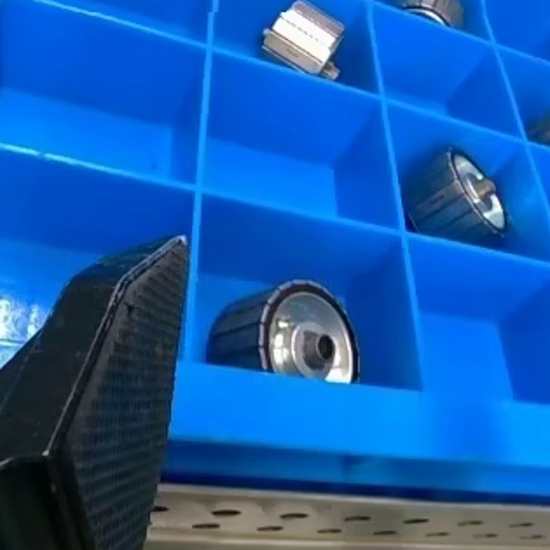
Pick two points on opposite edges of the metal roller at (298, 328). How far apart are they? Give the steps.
Real span: about 3.3 cm
Edge pixels: (219, 316), (355, 337)
Apparent span = sqrt((355 - 219)^2 + (337 - 316)^2) = 138 px
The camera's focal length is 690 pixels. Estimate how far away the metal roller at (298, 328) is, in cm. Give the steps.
Depth = focal length * real span / apparent span = 690 * 3.3 / 138 = 16.5 cm
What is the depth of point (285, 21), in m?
0.211
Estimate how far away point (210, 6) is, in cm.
20.4
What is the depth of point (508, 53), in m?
0.255
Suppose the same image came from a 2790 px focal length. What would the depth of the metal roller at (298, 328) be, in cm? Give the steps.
Depth = focal length * real span / apparent span = 2790 * 3.3 / 138 = 66.7 cm
